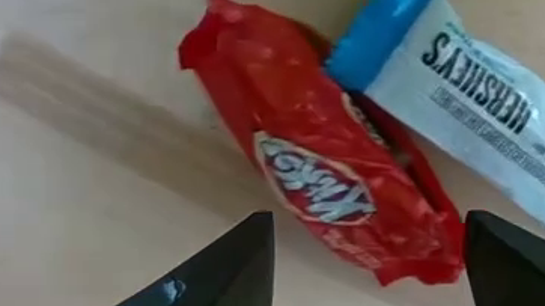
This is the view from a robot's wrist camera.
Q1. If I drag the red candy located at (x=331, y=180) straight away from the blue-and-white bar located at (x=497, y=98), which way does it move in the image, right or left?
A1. left

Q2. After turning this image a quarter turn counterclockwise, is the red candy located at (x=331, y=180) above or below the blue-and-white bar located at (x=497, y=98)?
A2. below

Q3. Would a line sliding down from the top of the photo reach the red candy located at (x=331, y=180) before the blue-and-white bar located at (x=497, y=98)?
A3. no

